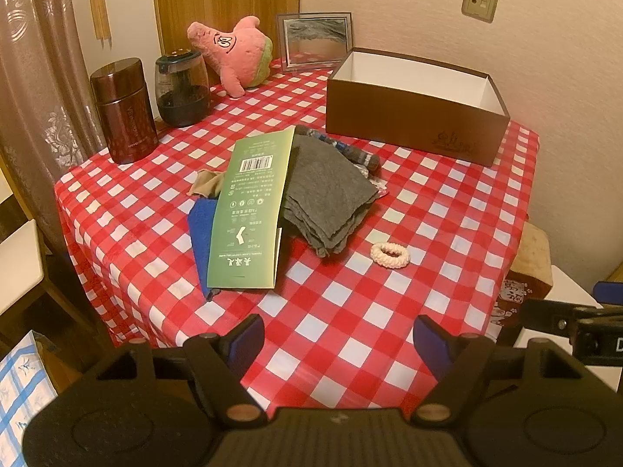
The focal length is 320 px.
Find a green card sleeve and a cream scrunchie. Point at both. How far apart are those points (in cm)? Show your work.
Green card sleeve: pixel (250, 210), depth ≈ 37.8 cm
Cream scrunchie: pixel (390, 254), depth ≈ 42.8 cm
Offset across the image ≈ 18.3 cm
Depth offset = 42.8 − 37.8 = 5.0 cm
Total distance = √(offset across the image² + depth offset²) = √(18.3² + 5.0²) = 19.0 cm
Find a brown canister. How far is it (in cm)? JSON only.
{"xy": [124, 112], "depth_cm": 46.4}
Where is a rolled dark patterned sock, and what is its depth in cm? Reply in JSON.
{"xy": [348, 151], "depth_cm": 48.2}
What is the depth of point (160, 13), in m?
0.502
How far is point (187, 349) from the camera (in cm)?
8.6
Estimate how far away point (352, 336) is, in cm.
34.5
